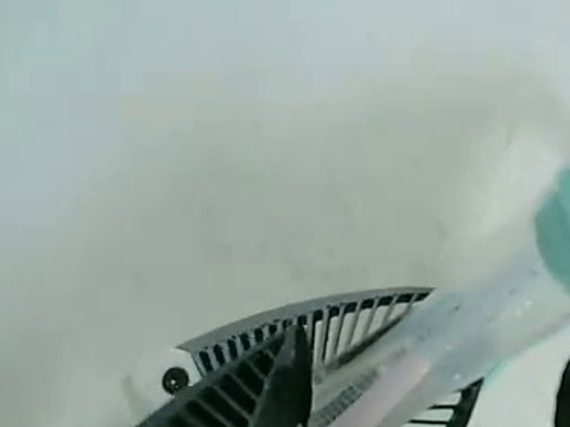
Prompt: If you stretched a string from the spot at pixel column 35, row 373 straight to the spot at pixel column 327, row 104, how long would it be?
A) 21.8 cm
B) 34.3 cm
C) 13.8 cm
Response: A

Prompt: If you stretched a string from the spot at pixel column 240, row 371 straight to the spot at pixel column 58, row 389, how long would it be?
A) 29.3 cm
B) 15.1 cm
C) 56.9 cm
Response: A

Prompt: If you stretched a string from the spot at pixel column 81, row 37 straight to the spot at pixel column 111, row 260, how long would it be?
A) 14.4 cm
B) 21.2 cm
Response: A

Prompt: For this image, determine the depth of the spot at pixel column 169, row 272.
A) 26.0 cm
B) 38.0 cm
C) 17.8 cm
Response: B

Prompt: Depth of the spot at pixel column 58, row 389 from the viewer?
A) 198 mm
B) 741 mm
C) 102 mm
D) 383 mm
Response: D

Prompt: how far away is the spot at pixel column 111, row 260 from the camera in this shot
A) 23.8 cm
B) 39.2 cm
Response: B

